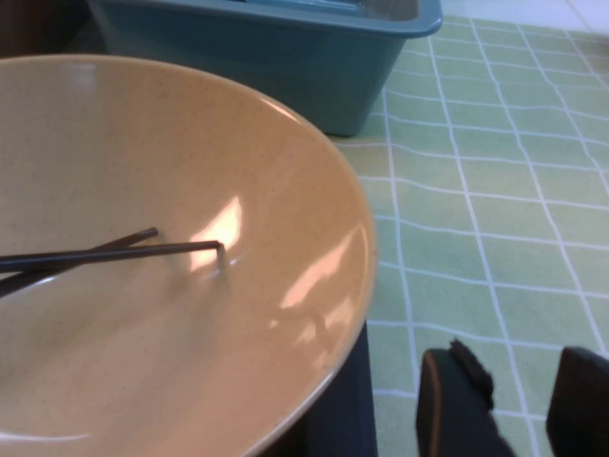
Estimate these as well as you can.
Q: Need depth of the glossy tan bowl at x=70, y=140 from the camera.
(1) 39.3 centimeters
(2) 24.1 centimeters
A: 2
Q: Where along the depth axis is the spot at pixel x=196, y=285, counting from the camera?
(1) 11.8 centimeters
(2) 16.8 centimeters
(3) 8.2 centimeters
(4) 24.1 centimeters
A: 4
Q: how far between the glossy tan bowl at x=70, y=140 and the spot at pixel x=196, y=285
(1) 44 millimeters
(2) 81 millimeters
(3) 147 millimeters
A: 2
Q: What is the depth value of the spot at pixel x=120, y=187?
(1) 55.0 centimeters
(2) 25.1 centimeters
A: 2
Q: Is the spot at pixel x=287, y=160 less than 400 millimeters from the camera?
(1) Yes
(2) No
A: 1
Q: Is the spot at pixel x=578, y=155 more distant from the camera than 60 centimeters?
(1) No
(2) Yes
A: 1
